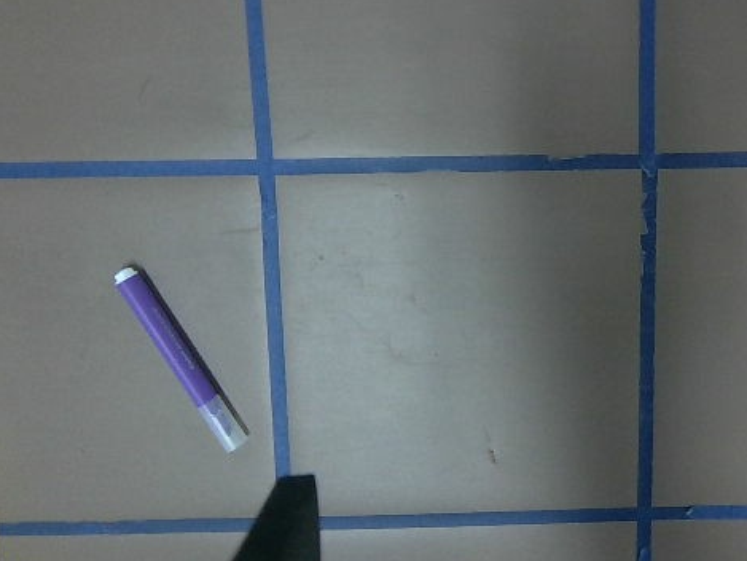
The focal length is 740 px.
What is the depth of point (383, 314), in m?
0.48
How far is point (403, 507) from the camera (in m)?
0.50
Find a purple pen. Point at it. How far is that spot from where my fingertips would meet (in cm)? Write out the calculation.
Where the fingertips would meet: pixel (539, 487), depth ≈ 16.0 cm
Purple pen: pixel (136, 290), depth ≈ 46.2 cm
Ahead = object depth - fingertip depth = 46.2 - 16.0 = 30.2 cm
Right of the fingertips ≈ -22.9 cm
Down from the fingertips ≈ -1.5 cm
Total distance = √(ahead² + right² + down²) = √(30.2² + (-22.9)² + (-1.5)²) = 37.9 cm
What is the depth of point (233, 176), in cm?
46.1
